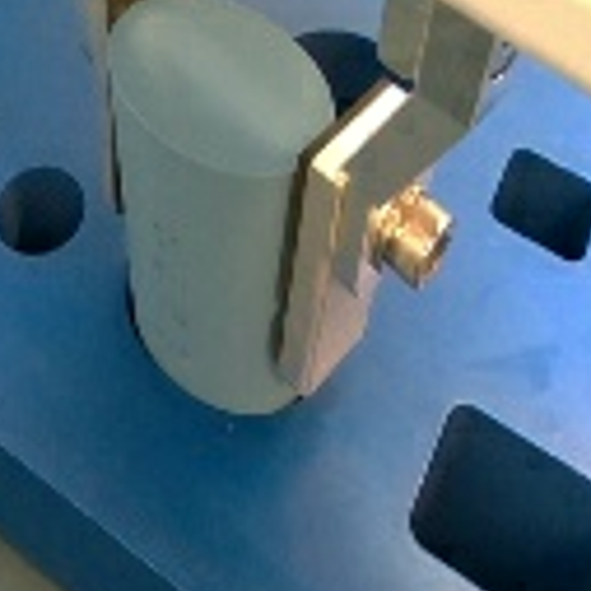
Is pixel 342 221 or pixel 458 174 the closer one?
pixel 342 221

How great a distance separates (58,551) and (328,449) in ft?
0.211

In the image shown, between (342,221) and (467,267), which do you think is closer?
(342,221)

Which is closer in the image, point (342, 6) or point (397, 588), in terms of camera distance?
point (397, 588)

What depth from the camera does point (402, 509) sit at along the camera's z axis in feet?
0.478

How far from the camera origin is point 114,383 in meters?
0.151

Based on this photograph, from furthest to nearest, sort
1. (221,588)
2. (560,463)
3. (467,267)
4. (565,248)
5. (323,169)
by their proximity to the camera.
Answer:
(565,248) → (467,267) → (560,463) → (221,588) → (323,169)

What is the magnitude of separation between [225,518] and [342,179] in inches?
2.24

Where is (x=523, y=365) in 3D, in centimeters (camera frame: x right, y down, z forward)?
(4.8, 1.2, 16.6)

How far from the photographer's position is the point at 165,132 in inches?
4.48

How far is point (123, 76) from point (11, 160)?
0.074 meters

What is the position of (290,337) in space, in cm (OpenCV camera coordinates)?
(-0.1, 0.6, 13.1)

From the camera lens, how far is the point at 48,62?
19.8cm

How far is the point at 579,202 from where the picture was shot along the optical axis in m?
0.201

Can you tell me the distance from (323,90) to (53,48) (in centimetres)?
10.9

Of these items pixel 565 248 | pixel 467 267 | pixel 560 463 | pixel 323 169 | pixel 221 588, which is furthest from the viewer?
pixel 565 248

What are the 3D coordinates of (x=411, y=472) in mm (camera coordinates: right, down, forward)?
(23, 27, 150)

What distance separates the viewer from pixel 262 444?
14.8 centimetres

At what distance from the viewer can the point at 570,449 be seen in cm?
15.7

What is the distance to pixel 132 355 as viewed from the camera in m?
0.155

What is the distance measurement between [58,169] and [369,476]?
0.312 feet

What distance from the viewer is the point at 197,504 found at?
14.0 centimetres

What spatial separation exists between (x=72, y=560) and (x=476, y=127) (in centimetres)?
13.1
